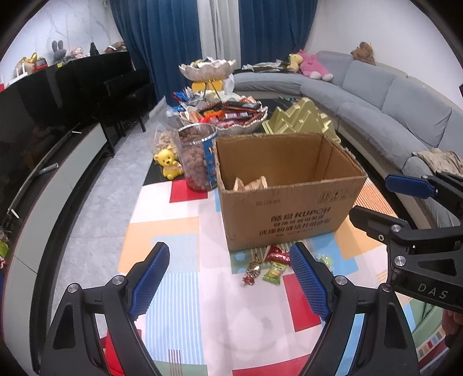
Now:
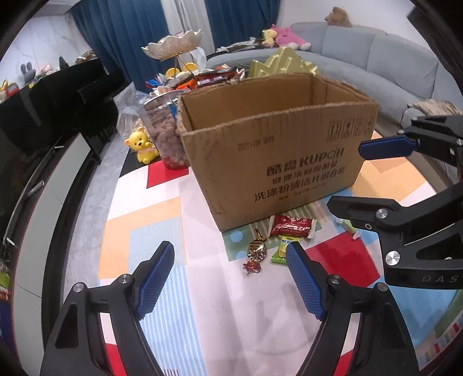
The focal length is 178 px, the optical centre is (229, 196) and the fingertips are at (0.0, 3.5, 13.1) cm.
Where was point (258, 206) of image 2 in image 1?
[260, 238]
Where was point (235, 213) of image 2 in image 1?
[243, 240]
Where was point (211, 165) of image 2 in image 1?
[235, 211]
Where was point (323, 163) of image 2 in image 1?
[312, 216]
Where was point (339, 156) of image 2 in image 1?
[326, 212]
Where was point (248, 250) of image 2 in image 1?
[247, 268]
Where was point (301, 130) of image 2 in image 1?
[300, 197]
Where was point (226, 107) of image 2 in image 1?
[250, 156]
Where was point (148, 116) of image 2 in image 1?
[180, 143]
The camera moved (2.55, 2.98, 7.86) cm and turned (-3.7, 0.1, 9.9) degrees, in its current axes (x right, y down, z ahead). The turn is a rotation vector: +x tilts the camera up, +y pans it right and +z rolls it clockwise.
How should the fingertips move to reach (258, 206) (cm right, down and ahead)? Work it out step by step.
In image 1: (260, 238)
Lens distortion: too large to triangulate
Depth by eye ≈ 21.2 cm
Right of the camera = (x − centre x) × depth ÷ focal length = (258 − 229) × 21.2 ÷ 178 = 3.5 cm
Down from the camera = (y − centre y) × depth ÷ focal length = (206 − 196) × 21.2 ÷ 178 = 1.2 cm
Offset = (right, down, depth) − fingertips = (3.5, 1.2, 21.2) − (0.0, 3.5, 13.1) = (3.5, -2.3, 8.1) cm
Between the fingers? no
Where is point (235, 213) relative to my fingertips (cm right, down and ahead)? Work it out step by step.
In image 1: (243, 240)
Lens distortion: small
Without the rotation = (243, 240) rotated by (3.7, -0.1, -9.9) degrees = (249, 225)
Parallax in x = 249 − 235 = 14 px
Pixels from centre = 249 − 229 = 20 px
Depth = (focal length × move right − pixels from centre × move ahead) ÷ parallax = (178 × 2.55 − 20 × 7.86) ÷ 14 = (453.9 − 157.2) ÷ 14 = 296.7 ÷ 14 = 21.2 cm
Right of the camera = (x − centre x) × depth ÷ focal length = (235 − 229) × 21.2 ÷ 178 = 0.7 cm
Down from the camera = (y − centre y) × depth ÷ focal length = (213 − 196) × 21.2 ÷ 178 = 2.0 cm
Offset = (right, down, depth) − fingertips = (0.7, 2.0, 21.2) − (0.0, 3.5, 13.1) = (0.7, -1.5, 8.1) cm
Between the fingers? no
